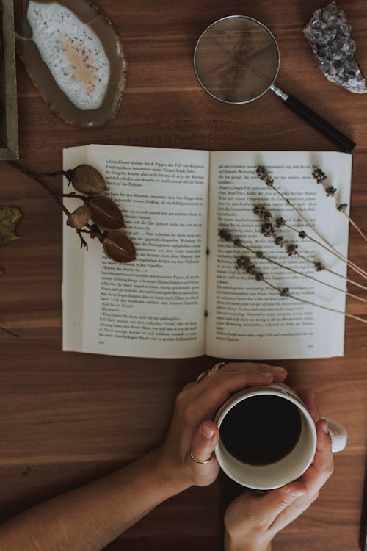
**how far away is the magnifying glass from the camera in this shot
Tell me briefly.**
0.695 m.

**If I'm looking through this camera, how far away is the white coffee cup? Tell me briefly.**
It's roughly 0.637 m from the lens.

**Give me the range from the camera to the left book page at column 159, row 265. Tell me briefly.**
Somewhere near 0.718 m.

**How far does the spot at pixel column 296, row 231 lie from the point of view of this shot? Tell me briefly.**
The depth is 0.715 m.

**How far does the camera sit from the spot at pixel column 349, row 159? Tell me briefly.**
0.713 m, roughly.

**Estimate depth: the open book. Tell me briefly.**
It's roughly 0.720 m from the lens.

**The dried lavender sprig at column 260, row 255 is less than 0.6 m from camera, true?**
nope

